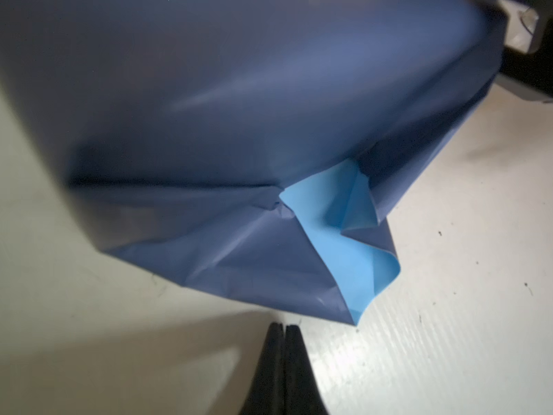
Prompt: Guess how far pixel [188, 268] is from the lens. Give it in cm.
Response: About 9.6cm.

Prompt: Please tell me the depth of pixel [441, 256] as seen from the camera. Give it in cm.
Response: About 13.7cm.

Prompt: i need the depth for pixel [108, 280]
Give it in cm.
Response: About 8.8cm.

